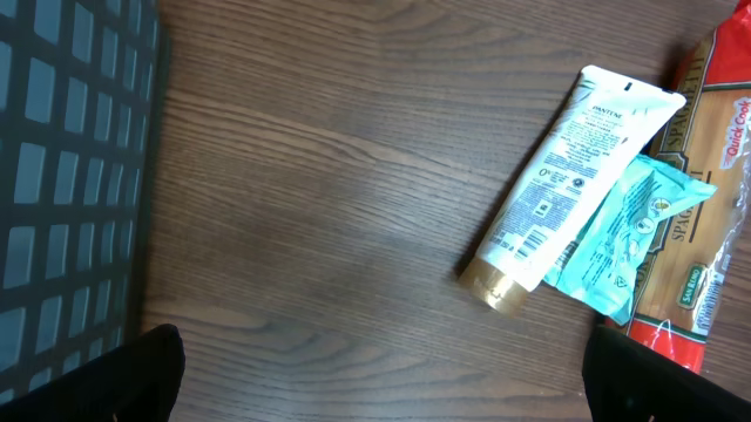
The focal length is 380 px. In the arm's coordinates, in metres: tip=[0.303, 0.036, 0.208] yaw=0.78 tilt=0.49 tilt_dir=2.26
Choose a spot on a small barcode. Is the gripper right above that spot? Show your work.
Small barcode: at (535, 238)
Spot straight below the gripper: (362, 261)
Offset right in the image ≈ 0.122 m
Offset up in the image ≈ 0.023 m
Image right, in the arm's axes = (cos(yaw), sin(yaw)) = (cos(0.78), sin(0.78)) = (0.711, 0.703)
Image up, in the arm's axes = (-sin(yaw), cos(yaw)) = (-0.703, 0.711)
Move = offset right × image right + offset up × image up = 0.122 × (0.711, 0.703) + 0.023 × (-0.703, 0.711) = (0.071, 0.102) m
New position = tip + move = (0.303, 0.036) + (0.071, 0.102) = (0.374, 0.138) m
Distance to move = √(0.071² + 0.102²) = 0.124 m
Lined up (within 0.02 m)? 0.124 ≥ 0.02, so no
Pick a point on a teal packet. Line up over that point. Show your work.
Teal packet: at (655, 191)
Spot straight below the gripper: (362, 261)
Offset right in the image ≈ 0.213 m
Offset up in the image ≈ 0.058 m
Image right, in the arm's axes = (cos(yaw), sin(yaw)) = (cos(0.78), sin(0.78)) = (0.711, 0.703)
Image up, in the arm's axes = (-sin(yaw), cos(yaw)) = (-0.703, 0.711)
Move = offset right × image right + offset up × image up = 0.213 × (0.711, 0.703) + 0.058 × (-0.703, 0.711) = (0.111, 0.191) m
New position = tip + move = (0.303, 0.036) + (0.111, 0.191) = (0.414, 0.227) m
Distance to move = √(0.111² + 0.191²) = 0.221 m
Lined up before the move (within 0.02 m)? 0.221 ≥ 0.02, so no
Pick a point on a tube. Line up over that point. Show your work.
Tube: at (618, 109)
Spot straight below the gripper: (362, 261)
Offset right in the image ≈ 0.192 m
Offset up in the image ≈ 0.121 m
Image right, in the arm's axes = (cos(yaw), sin(yaw)) = (cos(0.78), sin(0.78)) = (0.711, 0.703)
Image up, in the arm's axes = (-sin(yaw), cos(yaw)) = (-0.703, 0.711)
Move = offset right × image right + offset up × image up = 0.192 × (0.711, 0.703) + 0.121 × (-0.703, 0.711) = (0.051, 0.221) m
New position = tip + move = (0.303, 0.036) + (0.051, 0.221) = (0.354, 0.257) m
Distance to move = √(0.051² + 0.221²) = 0.227 m
Lined up before the move (within 0.02 m)? 0.227 ≥ 0.02, so no
